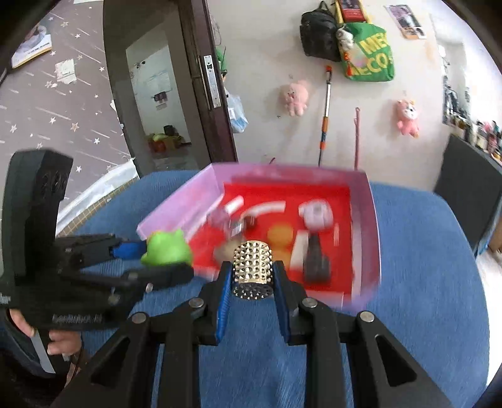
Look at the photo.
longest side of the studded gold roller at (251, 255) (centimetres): 3.9
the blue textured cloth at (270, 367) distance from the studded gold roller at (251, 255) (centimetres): 12.9
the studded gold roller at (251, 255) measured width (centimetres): 2.3
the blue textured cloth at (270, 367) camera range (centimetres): 14.6
